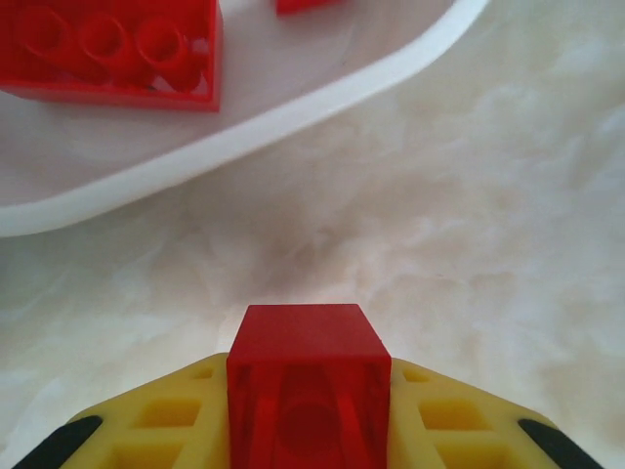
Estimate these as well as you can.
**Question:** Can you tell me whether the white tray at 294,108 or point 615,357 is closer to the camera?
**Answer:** the white tray at 294,108

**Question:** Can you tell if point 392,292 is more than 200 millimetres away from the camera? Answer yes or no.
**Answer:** no

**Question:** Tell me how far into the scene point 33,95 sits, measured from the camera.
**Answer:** about 117 millimetres

